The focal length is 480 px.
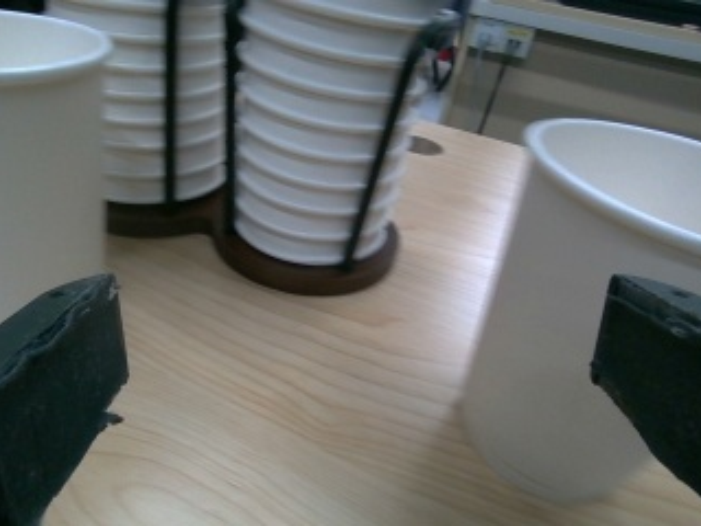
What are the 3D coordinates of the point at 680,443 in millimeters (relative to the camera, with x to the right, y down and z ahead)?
(50, 27, 75)

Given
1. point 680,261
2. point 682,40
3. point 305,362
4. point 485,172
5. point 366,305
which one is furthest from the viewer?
point 682,40

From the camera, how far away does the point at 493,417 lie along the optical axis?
16.8 centimetres

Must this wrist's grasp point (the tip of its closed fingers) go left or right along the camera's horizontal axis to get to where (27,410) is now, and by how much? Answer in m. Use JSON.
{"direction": "left", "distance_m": 0.040}

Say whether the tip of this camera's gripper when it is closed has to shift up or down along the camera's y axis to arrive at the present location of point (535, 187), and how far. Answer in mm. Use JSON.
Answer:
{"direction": "up", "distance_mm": 27}

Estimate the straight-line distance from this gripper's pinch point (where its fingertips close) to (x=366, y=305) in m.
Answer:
0.127

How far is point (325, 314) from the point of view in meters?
0.228

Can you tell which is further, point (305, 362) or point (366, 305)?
point (366, 305)

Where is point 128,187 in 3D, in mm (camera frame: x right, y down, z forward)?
(-117, -40, 242)

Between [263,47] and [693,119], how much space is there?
1.599 meters

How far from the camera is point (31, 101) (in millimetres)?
126

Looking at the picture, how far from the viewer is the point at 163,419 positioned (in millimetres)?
164

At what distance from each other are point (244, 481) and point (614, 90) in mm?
1601

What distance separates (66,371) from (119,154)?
0.651 ft

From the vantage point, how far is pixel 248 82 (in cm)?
20.5

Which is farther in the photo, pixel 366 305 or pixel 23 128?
pixel 366 305

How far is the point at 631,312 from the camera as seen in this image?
82 millimetres

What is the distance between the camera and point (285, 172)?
213 mm

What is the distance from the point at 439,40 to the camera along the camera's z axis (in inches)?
7.44

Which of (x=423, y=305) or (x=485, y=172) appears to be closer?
(x=423, y=305)

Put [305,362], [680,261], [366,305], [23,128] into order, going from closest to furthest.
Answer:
[680,261]
[23,128]
[305,362]
[366,305]

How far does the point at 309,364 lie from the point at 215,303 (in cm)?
5.6

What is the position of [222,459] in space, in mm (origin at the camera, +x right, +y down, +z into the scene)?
(-43, 66, 157)

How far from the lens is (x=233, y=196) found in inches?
9.38

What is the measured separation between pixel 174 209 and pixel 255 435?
0.456 ft

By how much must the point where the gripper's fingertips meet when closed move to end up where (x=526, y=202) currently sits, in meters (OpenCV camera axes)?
(0.049, -0.024, 0.027)

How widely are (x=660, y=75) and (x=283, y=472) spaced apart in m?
1.609
